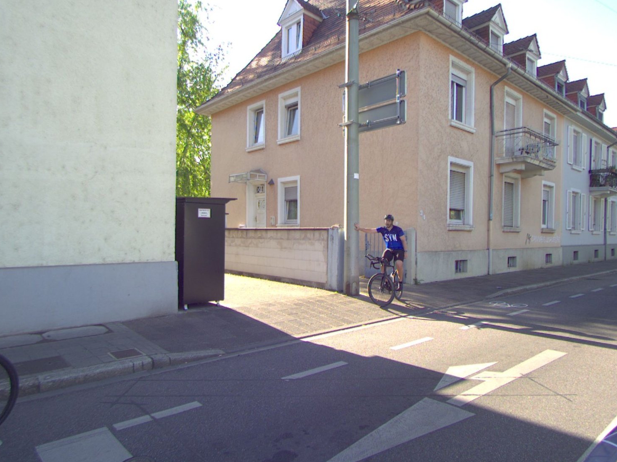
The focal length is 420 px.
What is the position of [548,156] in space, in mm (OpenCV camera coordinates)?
(10719, -3200, 19586)

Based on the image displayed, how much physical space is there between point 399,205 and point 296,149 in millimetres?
5125

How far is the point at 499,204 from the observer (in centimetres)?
1613

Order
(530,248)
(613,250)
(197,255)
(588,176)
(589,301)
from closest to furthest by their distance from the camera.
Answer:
(197,255) < (589,301) < (530,248) < (588,176) < (613,250)

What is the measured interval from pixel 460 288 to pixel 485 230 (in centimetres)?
454

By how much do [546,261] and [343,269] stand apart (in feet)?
44.2

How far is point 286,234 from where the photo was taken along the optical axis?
11.3m

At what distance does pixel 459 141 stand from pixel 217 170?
11.3 meters

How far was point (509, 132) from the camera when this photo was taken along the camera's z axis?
1706 centimetres

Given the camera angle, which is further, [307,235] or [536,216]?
[536,216]

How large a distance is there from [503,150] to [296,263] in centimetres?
994

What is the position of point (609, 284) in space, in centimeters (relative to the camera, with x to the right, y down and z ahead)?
(934, 162, 1370)

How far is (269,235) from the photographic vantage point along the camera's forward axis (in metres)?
11.9

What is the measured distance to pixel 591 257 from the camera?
24.3 meters

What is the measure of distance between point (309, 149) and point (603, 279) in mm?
11038

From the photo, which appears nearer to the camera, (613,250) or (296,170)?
(296,170)

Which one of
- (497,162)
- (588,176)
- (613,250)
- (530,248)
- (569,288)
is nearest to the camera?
(569,288)

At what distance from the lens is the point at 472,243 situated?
14.7m

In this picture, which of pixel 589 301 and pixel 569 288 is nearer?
pixel 589 301

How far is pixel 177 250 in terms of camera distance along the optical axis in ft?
24.8

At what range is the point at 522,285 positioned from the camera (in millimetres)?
12417

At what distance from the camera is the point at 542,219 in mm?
19170

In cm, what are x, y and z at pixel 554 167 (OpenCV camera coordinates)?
(1126, -282, 2009)
